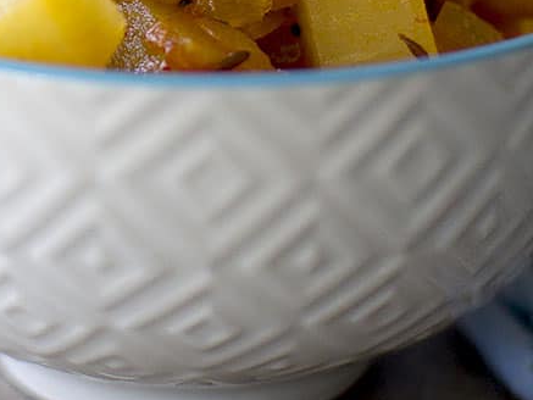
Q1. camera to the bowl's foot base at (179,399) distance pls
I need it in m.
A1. 0.379 m.

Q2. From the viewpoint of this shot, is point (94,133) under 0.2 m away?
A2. No.

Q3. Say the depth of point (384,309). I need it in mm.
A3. 352 mm.

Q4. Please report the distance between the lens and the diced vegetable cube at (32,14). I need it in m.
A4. 0.343 m.

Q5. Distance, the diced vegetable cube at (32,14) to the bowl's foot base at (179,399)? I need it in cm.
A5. 8.0 cm.

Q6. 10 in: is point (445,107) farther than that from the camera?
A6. Yes.

